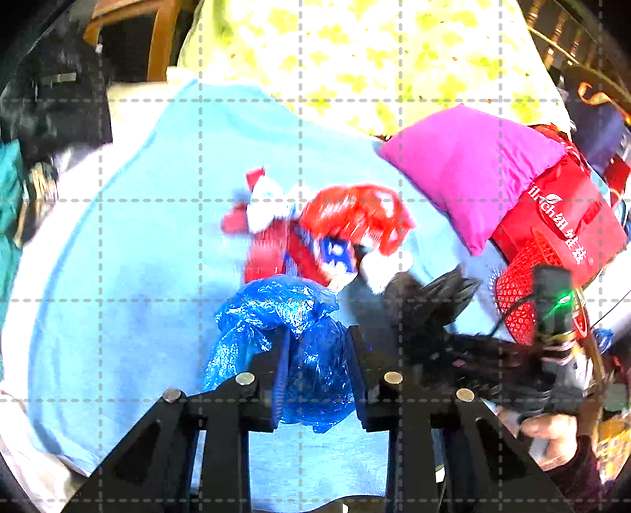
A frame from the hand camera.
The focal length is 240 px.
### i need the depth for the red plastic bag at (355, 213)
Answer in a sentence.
The distance from the camera to the red plastic bag at (355, 213) is 8.5 inches.

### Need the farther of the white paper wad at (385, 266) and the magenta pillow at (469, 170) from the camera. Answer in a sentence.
Ranking the white paper wad at (385, 266) and the magenta pillow at (469, 170) by depth, the farther comes out as the magenta pillow.

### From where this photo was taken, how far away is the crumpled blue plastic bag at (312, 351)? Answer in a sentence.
In camera coordinates, the crumpled blue plastic bag at (312, 351) has a depth of 4.3 inches.

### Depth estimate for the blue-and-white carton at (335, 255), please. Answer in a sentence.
Looking through the camera, the blue-and-white carton at (335, 255) is about 8.5 inches away.

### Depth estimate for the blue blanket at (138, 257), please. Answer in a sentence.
The range from the camera to the blue blanket at (138, 257) is 8.3 inches.

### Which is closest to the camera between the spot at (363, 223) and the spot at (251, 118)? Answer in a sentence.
When the spot at (363, 223) and the spot at (251, 118) are compared by distance to the camera, the closer is the spot at (363, 223).

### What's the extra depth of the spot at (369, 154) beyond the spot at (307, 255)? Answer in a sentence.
From the viewpoint, the spot at (369, 154) is farther than the spot at (307, 255) by approximately 12.0 inches.

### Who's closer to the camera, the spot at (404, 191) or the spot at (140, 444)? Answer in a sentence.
When the spot at (404, 191) and the spot at (140, 444) are compared by distance to the camera, the closer is the spot at (140, 444).

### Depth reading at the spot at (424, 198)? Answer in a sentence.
Along the camera's viewing axis, the spot at (424, 198) is 17.8 inches out.

